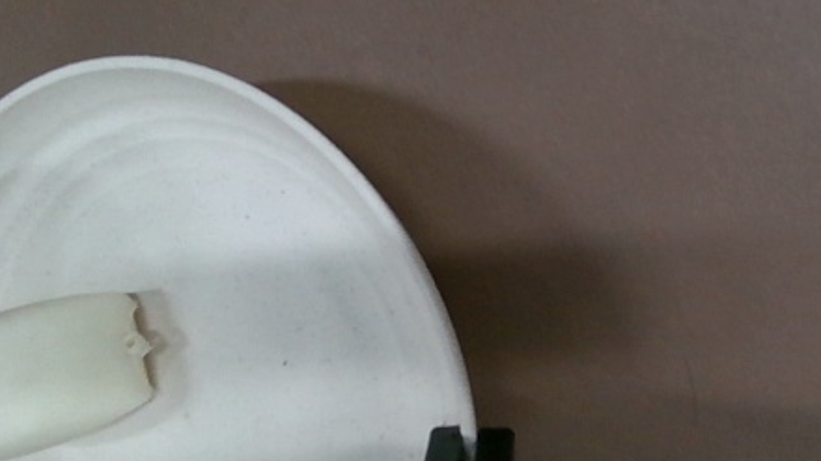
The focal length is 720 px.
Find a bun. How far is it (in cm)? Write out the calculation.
Pixel: (34, 377)
Opposite edges: (10, 309), (49, 446)
Span in pixels = sqrt((49 - 10)^2 + (446 - 309)^2) = 142 px
True span ≈ 4.4 cm
Depth = focal length * true span / span in pixels = 720 * 4.4 / 142 = 22.3 cm
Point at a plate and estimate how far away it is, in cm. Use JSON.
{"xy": [273, 241], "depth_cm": 21.6}
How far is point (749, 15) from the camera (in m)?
0.180
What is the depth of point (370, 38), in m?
0.206
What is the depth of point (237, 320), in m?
0.224
